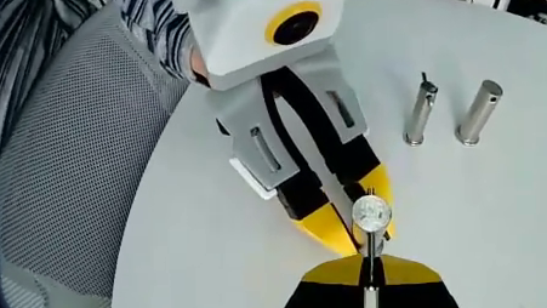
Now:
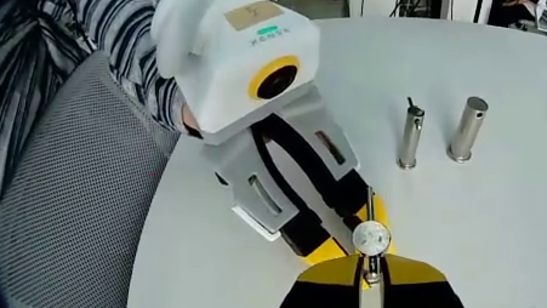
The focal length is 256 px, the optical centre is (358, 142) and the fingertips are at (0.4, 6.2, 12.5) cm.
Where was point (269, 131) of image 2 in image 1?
[279, 87]
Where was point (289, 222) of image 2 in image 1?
[287, 180]
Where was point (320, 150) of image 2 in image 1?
[330, 111]
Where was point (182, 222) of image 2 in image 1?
[179, 178]
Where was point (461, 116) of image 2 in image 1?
[475, 98]
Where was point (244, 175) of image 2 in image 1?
[247, 125]
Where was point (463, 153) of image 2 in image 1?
[471, 136]
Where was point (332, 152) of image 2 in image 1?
[342, 114]
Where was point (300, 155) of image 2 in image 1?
[307, 114]
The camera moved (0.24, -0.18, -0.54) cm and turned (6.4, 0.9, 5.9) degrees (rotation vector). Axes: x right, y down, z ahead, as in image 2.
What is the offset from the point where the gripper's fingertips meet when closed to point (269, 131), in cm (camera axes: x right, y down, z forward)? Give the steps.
Same point in image 1: (279, 87)
Lens distortion: small
Without the rotation = (279, 87) rotated by (-6.4, -0.9, -5.9) degrees = (272, 125)
Disparity in y = 125 - 131 = -6 px, too small to triangulate
Depth by eye ~ 16.0 cm
Right of the camera = (x - centre x) * depth / focal length = (269 - 358) * 16.0 / 256 = -5.6 cm
Down from the camera = (y - centre y) * depth / focal length = (131 - 142) * 16.0 / 256 = -0.7 cm
Offset = (right, down, depth) - fingertips = (-5.6, -0.7, 16.0) - (0.4, 6.2, 12.5) = (-6.0, -6.9, 3.5) cm
Would closing now pinch that exact spot? no
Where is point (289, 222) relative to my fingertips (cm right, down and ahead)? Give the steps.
Same point in image 1: (287, 180)
Lens distortion: small
Without the rotation = (287, 180) rotated by (-6.4, -0.9, -5.9) degrees = (287, 218)
Disparity in y = 218 - 222 = -4 px, too small to triangulate
Depth by eye ~ 13.7 cm
Right of the camera ~ -3.9 cm
Down from the camera ~ 4.5 cm
Offset = (right, down, depth) - fingertips = (-3.9, 4.5, 13.7) - (0.4, 6.2, 12.5) = (-4.3, -1.7, 1.2) cm
Would closing now pinch that exact spot? maybe
